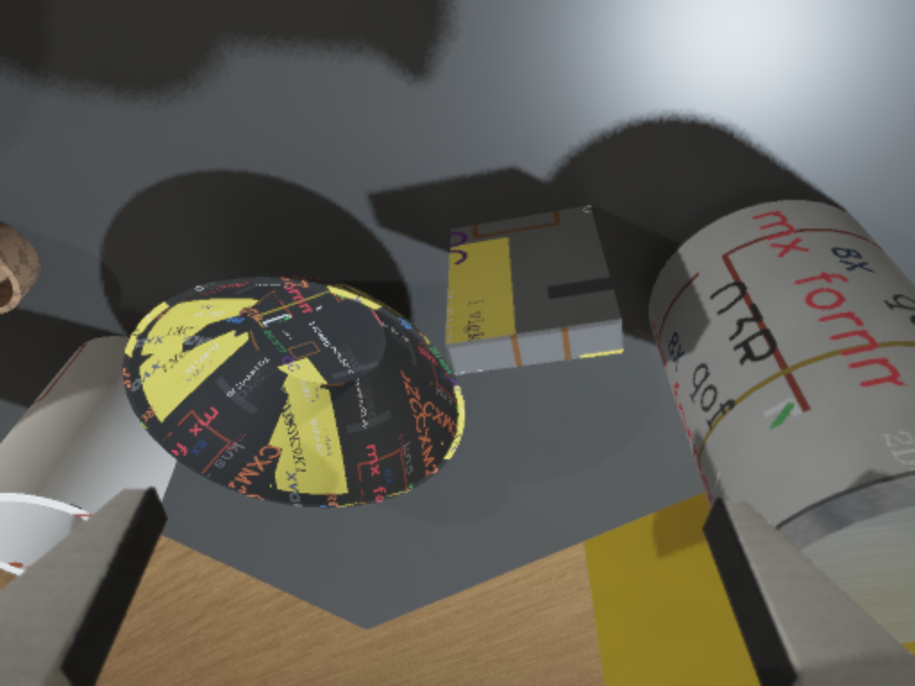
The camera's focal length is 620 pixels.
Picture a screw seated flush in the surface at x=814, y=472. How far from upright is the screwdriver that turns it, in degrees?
Approximately 90 deg.
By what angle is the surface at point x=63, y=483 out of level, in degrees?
Approximately 89 deg.
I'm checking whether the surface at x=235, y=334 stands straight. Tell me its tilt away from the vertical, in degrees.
Approximately 40 deg.
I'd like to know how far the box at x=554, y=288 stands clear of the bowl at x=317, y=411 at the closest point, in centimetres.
Approximately 0.7 cm.
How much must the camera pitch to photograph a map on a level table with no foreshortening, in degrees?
Approximately 42 deg.
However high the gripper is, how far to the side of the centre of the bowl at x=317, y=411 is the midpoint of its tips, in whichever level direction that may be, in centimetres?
Approximately 8.5 cm.
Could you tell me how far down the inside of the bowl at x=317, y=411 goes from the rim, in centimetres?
Approximately 3.8 cm.
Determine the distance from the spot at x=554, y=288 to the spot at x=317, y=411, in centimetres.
Approximately 12.0 cm.
